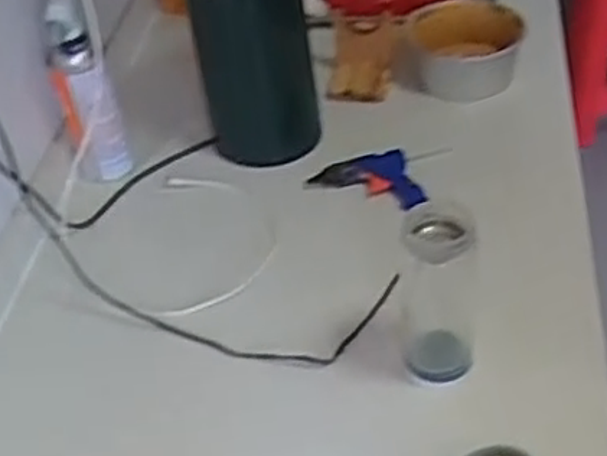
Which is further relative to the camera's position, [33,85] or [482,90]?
[482,90]

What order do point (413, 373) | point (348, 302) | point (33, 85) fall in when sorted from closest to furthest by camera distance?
point (413, 373), point (348, 302), point (33, 85)

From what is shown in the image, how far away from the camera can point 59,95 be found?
113.4cm

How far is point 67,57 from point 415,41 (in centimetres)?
50.7

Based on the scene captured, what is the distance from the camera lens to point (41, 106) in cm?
114.0

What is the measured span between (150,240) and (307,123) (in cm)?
55.3

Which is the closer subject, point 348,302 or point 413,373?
point 413,373

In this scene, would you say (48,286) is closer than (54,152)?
Yes

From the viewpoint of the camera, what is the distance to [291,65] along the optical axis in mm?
1375

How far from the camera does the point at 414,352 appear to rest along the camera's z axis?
2.877 ft

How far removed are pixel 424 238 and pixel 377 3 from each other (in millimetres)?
802

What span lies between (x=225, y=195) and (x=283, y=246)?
4.16 inches

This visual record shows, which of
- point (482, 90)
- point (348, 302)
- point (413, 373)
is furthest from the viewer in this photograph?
point (482, 90)

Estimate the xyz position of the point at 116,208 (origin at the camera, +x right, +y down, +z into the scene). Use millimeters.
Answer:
(-218, -21, 1115)

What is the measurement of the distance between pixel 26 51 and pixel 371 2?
0.632 meters

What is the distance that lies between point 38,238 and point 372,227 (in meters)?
0.366

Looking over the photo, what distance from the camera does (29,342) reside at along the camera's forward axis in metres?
1.011

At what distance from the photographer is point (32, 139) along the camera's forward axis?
117.7 centimetres

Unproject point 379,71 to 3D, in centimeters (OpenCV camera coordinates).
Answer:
(11.2, -22.4, 134.8)

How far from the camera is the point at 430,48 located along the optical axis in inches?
53.58

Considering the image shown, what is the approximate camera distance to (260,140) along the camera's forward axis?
1.540m

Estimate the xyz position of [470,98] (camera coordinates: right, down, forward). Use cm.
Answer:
(22.3, -17.0, 122.7)

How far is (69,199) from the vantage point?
3.871ft
